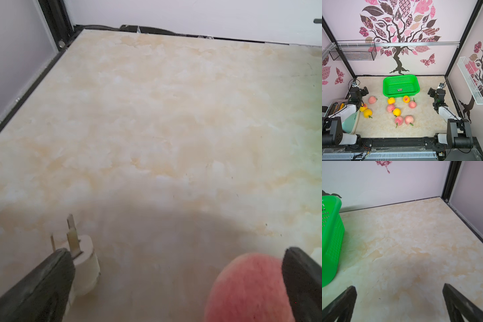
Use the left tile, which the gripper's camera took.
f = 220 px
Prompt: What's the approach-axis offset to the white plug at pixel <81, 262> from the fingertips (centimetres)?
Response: 2.9

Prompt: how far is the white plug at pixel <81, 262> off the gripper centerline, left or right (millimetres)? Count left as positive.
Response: 59

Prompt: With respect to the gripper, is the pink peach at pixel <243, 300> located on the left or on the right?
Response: right

